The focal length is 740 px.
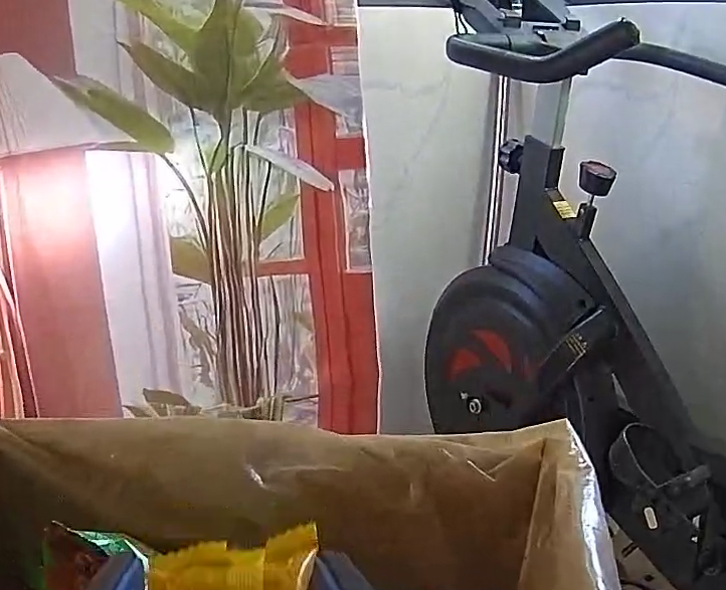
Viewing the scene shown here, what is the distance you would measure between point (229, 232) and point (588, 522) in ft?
2.553

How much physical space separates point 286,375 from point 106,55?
0.493 meters

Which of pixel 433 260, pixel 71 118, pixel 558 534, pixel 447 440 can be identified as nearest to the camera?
pixel 558 534

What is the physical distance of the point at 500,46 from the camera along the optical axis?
2.853 feet

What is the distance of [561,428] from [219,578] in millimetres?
184

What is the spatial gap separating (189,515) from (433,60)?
1.271 meters

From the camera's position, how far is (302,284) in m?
1.021

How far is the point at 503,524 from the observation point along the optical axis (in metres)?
0.284

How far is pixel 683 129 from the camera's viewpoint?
1.177 m

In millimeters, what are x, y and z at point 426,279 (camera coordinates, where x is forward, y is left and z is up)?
(1517, -129, 31)

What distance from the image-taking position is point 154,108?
2.823 feet

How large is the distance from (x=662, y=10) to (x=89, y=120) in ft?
3.053

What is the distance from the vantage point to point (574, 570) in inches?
8.38

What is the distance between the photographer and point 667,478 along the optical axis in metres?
0.763

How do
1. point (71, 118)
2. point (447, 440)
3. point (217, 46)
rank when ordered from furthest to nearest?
point (217, 46), point (71, 118), point (447, 440)

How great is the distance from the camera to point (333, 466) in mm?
295

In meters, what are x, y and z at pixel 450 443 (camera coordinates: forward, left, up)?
(0.292, -0.036, -0.058)

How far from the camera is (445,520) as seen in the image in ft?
0.941

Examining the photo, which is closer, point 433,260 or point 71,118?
point 71,118

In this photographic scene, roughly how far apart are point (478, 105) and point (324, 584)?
1.471 m

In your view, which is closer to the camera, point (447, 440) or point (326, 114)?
point (447, 440)

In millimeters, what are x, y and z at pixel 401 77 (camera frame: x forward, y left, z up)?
(1404, -84, 415)

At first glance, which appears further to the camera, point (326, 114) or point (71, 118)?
point (326, 114)
